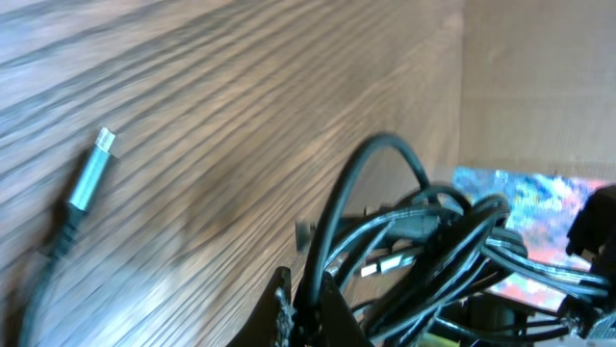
The actual distance between the point at [219, 226] and the point at [555, 69] is close to 861 mm.
By my estimate, the point at [555, 69] is 707 mm from the camera.
Measured from the camera, the point at [171, 114] is 131 mm away.
Relative to the camera, the point at [219, 226] sits at a depth of 162 mm.
Straight-line distance, the point at [518, 132] to the point at [51, 259]: 967 mm.
